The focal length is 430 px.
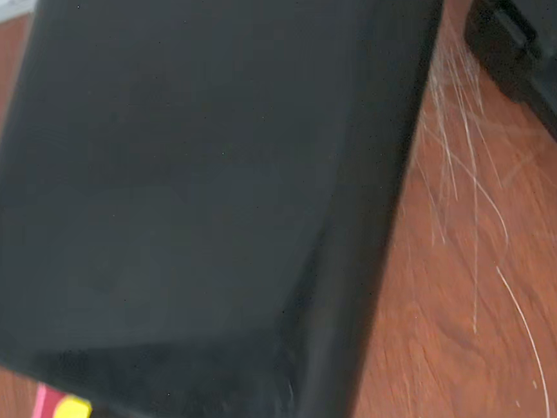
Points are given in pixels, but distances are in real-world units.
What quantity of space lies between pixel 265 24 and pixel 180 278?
0.102 metres

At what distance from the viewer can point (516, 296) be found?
0.302m

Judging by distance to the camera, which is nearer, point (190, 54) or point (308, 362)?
point (308, 362)

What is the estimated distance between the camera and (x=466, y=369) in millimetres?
297

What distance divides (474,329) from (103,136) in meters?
0.263

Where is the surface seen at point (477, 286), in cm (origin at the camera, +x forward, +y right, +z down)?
(30.8, 13.8, 5.2)

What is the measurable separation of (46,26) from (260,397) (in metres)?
0.187

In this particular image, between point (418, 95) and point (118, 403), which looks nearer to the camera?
point (118, 403)

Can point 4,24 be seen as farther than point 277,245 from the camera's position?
Yes

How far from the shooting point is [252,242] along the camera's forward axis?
0.164 m

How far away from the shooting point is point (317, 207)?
0.163 meters

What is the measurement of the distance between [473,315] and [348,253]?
191 millimetres

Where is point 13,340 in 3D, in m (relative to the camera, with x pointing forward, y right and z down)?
(0.174, -0.112, 0.052)

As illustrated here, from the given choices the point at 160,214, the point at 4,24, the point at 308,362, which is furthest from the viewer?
the point at 4,24

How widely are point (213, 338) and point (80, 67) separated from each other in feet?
0.430

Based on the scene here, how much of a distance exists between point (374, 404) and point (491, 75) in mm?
234

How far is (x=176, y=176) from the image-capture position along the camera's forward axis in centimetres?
17.7

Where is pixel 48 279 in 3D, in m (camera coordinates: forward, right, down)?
(0.177, -0.098, 0.028)

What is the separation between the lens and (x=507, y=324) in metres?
0.299

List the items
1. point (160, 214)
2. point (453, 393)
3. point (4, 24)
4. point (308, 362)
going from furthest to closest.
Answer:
point (4, 24), point (453, 393), point (160, 214), point (308, 362)

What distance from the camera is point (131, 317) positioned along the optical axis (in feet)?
0.543

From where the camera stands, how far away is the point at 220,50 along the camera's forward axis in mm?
187

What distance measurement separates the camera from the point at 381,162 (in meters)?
0.167
